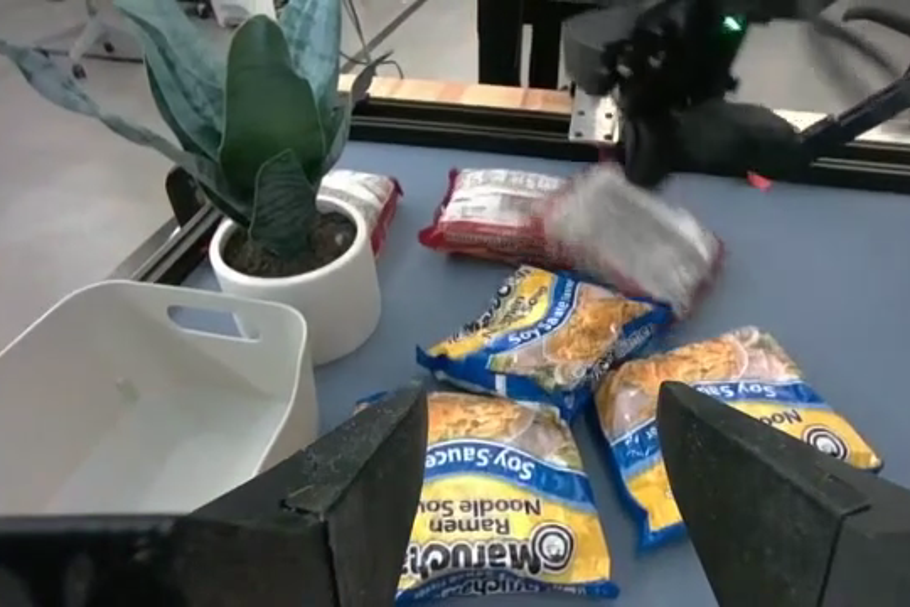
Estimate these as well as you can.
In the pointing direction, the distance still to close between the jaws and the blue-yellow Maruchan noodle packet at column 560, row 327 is 21.9 centimeters.
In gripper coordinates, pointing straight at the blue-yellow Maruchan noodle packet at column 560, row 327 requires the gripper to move down.
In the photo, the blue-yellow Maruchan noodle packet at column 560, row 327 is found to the right of the gripper.
